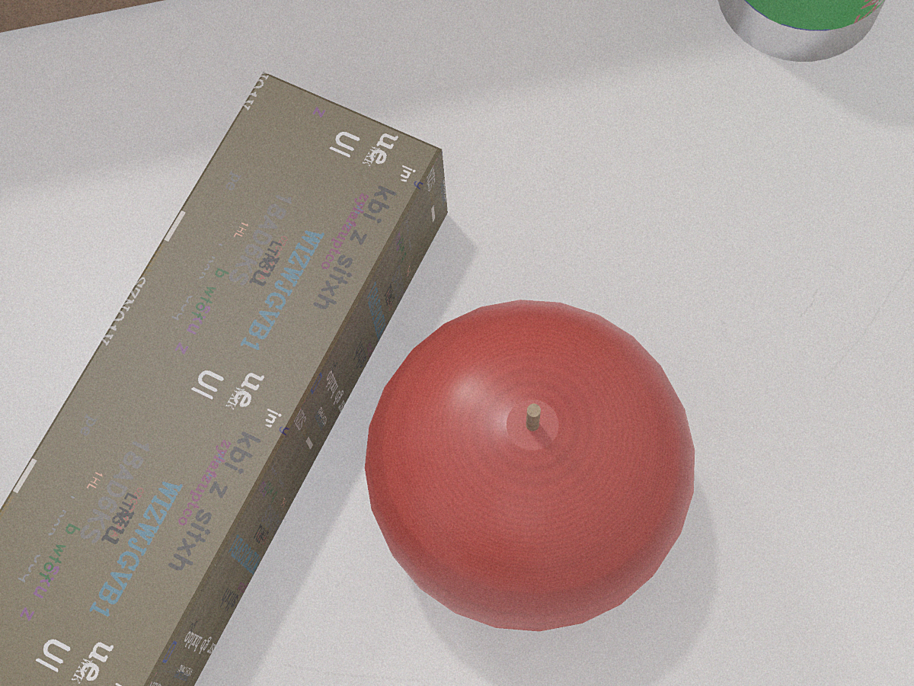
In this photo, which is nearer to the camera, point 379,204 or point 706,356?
point 379,204

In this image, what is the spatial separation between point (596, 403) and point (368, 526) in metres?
0.080

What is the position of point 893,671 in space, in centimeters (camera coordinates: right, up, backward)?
(9.7, -7.3, -29.8)

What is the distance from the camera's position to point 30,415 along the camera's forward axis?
0.323m

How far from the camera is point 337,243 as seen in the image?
295 millimetres

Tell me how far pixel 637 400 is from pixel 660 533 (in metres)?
0.027

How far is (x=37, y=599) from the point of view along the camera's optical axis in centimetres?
27.2

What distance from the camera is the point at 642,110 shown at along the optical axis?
0.344 meters

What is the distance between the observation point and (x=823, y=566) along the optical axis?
0.306m

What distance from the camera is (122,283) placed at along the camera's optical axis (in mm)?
333

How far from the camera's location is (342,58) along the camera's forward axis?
35.1cm

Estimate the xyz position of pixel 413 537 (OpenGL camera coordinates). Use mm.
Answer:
(-8, -38, -262)

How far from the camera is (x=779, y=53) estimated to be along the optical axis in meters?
0.345

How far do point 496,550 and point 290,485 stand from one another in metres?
0.069

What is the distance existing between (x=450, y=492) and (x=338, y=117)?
9.7cm

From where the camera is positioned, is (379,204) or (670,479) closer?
(670,479)

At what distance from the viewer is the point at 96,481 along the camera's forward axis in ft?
0.917

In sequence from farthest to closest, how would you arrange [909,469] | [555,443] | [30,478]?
[909,469], [30,478], [555,443]

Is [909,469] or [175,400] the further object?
[909,469]

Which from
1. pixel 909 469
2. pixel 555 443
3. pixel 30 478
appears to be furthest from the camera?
pixel 909 469

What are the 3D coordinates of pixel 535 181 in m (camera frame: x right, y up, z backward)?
(0.020, 0.041, -0.338)

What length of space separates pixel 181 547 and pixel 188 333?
4.6cm

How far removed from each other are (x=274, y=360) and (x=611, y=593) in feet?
0.282
